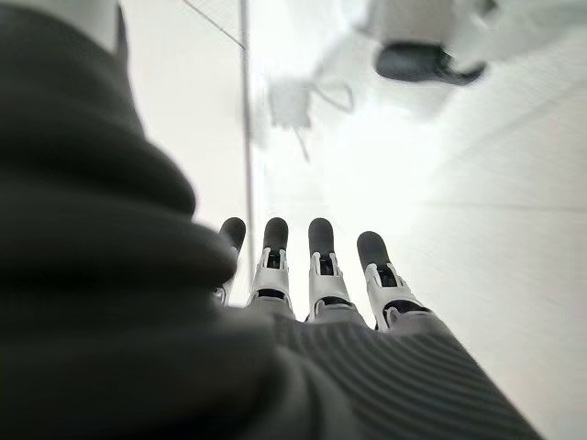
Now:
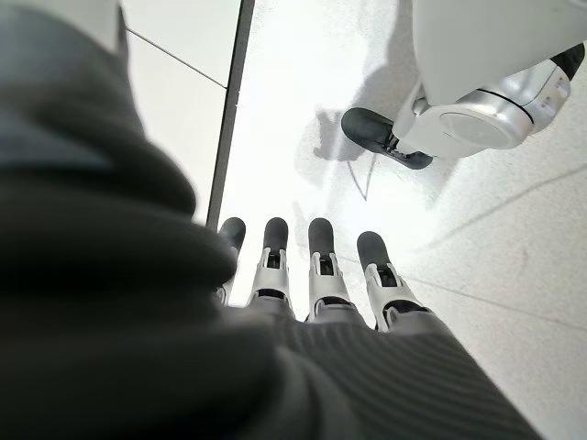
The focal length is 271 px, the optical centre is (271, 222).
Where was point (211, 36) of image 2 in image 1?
out of view
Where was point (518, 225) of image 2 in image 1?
[578, 124]
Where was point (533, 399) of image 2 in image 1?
out of view
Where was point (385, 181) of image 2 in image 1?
[431, 110]
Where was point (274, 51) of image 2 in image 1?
out of view
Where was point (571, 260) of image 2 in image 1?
out of view
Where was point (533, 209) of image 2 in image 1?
out of view
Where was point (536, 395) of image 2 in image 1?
out of view
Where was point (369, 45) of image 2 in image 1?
out of view
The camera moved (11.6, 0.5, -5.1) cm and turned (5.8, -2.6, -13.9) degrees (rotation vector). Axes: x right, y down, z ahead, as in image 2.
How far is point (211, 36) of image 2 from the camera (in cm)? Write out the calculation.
In image 1: out of view, so can't triangulate
Estimated depth: about 44.9 cm
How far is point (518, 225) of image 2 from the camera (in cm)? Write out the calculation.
In image 1: (578, 124)
Lens distortion: too large to triangulate
Estimated depth: about 46.2 cm
